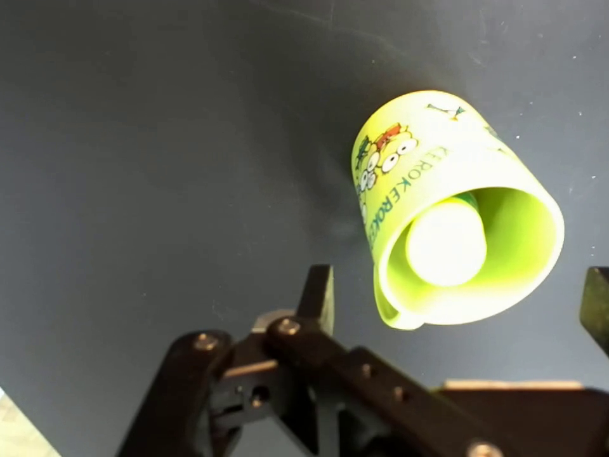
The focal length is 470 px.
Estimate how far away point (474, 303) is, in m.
0.234
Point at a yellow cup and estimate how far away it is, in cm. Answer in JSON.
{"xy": [431, 156], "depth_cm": 20.0}
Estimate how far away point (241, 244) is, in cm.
30.3
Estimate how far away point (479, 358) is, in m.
0.431
